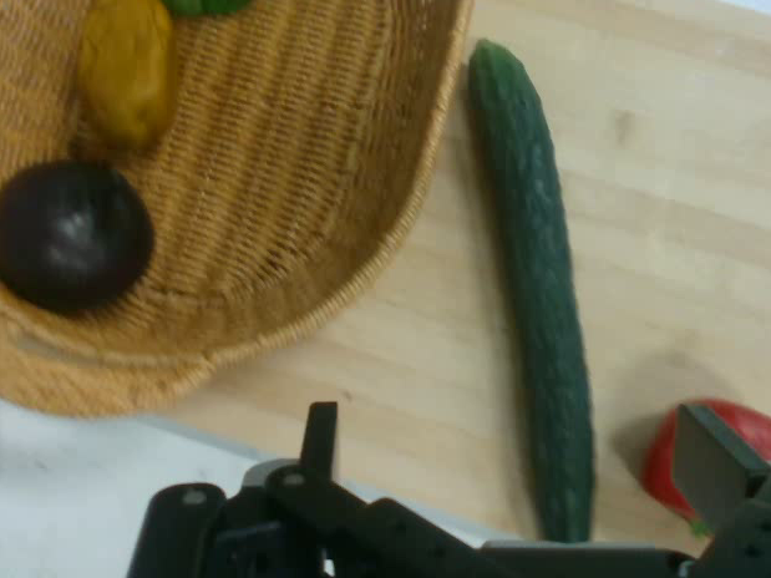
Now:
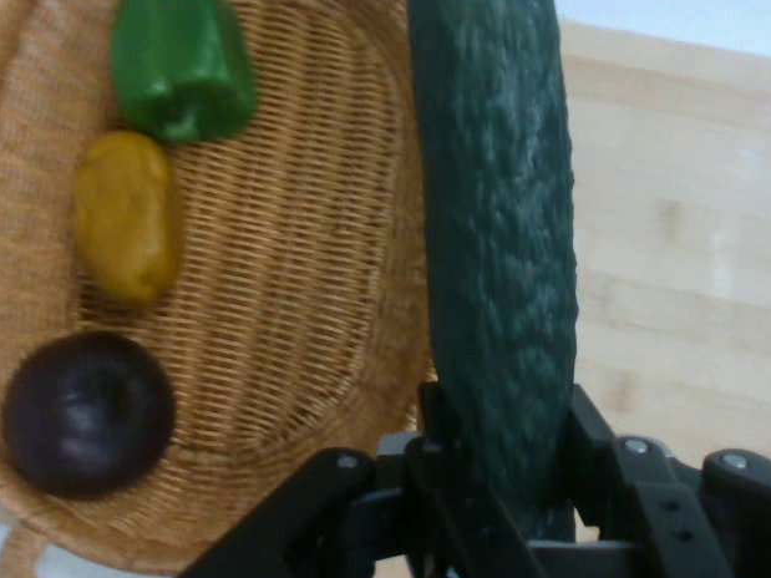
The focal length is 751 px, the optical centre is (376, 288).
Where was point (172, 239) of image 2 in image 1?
[168, 87]
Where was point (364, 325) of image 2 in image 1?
[339, 194]
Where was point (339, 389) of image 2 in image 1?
[310, 248]
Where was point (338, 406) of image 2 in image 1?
[308, 263]
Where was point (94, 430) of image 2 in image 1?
[77, 239]
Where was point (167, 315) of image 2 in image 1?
[152, 169]
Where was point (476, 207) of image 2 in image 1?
moved
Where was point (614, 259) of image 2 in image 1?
[571, 157]
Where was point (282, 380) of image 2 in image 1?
[256, 236]
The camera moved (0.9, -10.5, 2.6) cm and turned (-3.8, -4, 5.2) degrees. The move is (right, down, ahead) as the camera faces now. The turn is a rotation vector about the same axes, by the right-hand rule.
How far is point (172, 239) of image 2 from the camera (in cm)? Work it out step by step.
Same point in image 1: (168, 87)
Lens distortion: small
Corrected for the turn = (168, 87) rotated by (3.8, 4, -5.2) degrees = (200, 54)
Parallax in y = 54 - 239 = -185 px
Pixels from centre = 54 - 288 = -234 px
Depth = (focal length * move down - pixels from centre * move ahead) / parallax = (751 * (-10.5) - (-234) * 2.6) / (-185) = (-7885.5 - (-608.4)) / (-185) = -7277.1 / (-185) = 39.3 cm
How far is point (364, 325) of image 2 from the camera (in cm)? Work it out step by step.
Same point in image 1: (339, 194)
Lens distortion: small
Corrected for the turn = (339, 194) rotated by (3.8, 4, -5.2) degrees = (381, 145)
Parallax in y = 145 - 325 = -180 px
Pixels from centre = 145 - 288 = -143 px
Depth = (focal length * move down - pixels from centre * move ahead) / parallax = (751 * (-10.5) - (-143) * 2.6) / (-180) = (-7885.5 - (-371.8)) / (-180) = -7513.7 / (-180) = 41.7 cm
